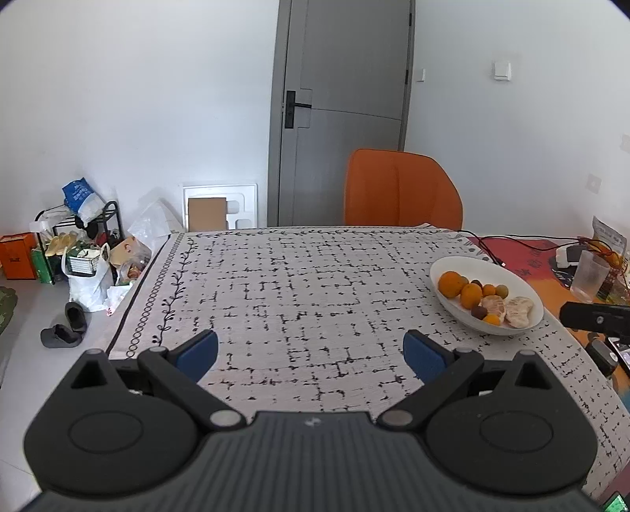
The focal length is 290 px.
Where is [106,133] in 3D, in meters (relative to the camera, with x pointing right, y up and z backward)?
(-1.285, 0.809, -1.358)

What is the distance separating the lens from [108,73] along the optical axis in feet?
3.833

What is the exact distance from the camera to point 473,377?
0.078 meters

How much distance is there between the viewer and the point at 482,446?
0.045 metres

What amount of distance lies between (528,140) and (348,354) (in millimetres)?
1120

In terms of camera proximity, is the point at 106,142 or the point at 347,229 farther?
the point at 106,142

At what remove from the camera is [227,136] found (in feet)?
5.188

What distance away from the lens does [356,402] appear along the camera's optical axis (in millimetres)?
263

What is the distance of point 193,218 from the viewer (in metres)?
1.692

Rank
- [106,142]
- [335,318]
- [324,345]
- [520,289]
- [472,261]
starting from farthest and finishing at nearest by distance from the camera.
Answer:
[106,142] → [472,261] → [520,289] → [335,318] → [324,345]

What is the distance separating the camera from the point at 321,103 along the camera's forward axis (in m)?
1.582

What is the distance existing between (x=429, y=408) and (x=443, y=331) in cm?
33.9

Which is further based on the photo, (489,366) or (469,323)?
(469,323)

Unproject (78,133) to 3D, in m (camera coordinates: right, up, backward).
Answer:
(-1.499, 0.834, -1.286)

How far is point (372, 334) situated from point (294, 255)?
0.733ft

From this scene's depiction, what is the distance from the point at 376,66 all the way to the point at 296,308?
1.782m

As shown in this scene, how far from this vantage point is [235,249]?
0.529 m

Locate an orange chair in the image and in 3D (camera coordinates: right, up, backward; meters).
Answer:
(402, 193), at (0.309, 0.240, -0.956)
